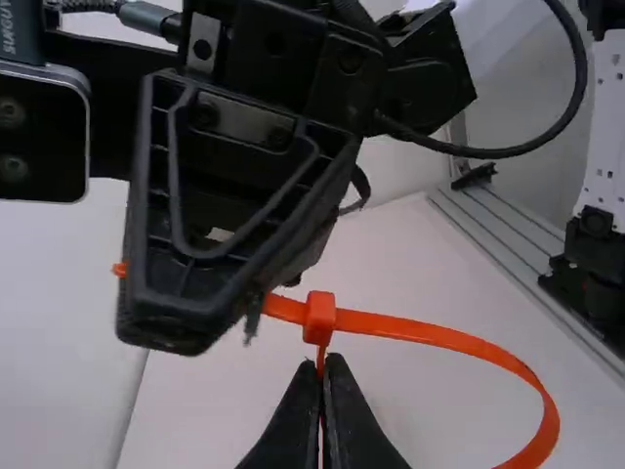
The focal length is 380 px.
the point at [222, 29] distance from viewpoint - 11.8cm
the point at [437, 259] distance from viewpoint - 73.7cm
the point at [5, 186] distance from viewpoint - 12.0cm
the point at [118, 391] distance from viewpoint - 64.4cm
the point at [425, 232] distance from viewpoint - 82.5cm
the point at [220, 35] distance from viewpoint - 11.8cm
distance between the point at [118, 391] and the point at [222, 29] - 69.4cm
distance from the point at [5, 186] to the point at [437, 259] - 69.9cm
